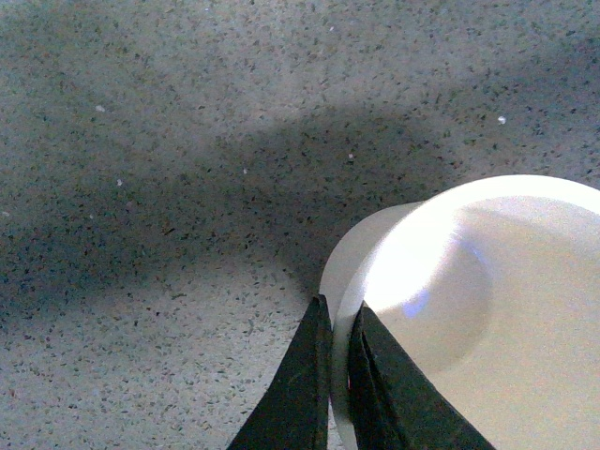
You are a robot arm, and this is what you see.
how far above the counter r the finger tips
approx. 73 mm

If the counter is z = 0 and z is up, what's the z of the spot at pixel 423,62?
approx. 0 mm

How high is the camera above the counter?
approx. 175 mm

